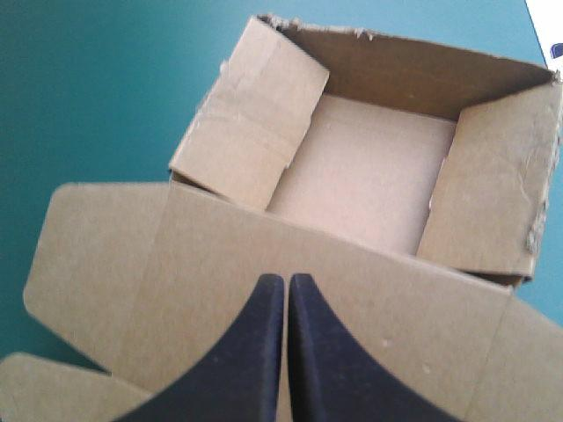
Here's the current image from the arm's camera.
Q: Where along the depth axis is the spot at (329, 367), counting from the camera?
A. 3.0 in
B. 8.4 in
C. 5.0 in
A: A. 3.0 in
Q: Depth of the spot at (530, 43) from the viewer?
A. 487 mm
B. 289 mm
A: A. 487 mm
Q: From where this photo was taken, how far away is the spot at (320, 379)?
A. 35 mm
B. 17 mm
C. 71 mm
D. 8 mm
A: C. 71 mm
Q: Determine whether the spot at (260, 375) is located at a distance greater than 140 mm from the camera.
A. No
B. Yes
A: A. No
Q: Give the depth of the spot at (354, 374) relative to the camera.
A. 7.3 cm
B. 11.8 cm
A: A. 7.3 cm
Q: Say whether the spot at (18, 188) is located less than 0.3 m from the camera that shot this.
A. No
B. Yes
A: A. No
